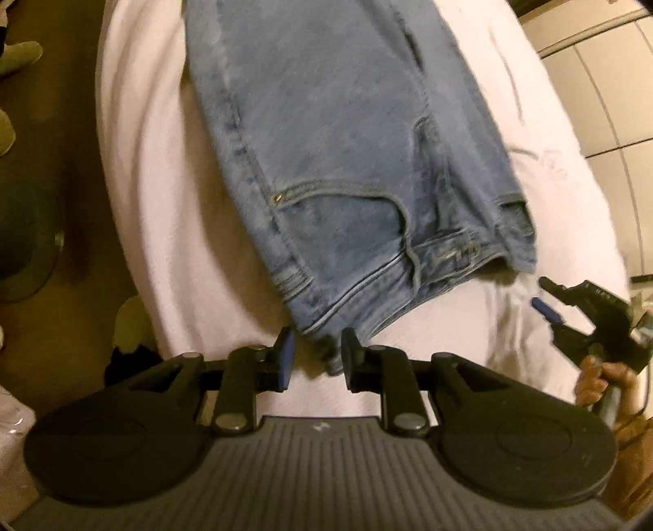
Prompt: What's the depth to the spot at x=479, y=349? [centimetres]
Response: 30.6 centimetres

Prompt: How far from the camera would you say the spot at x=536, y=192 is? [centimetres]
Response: 38.4 centimetres

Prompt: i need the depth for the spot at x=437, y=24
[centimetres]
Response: 38.1 centimetres

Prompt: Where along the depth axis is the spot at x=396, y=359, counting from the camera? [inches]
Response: 3.8 inches

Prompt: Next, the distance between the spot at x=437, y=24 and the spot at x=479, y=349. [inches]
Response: 20.6 inches

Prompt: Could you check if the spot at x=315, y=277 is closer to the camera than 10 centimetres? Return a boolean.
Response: false

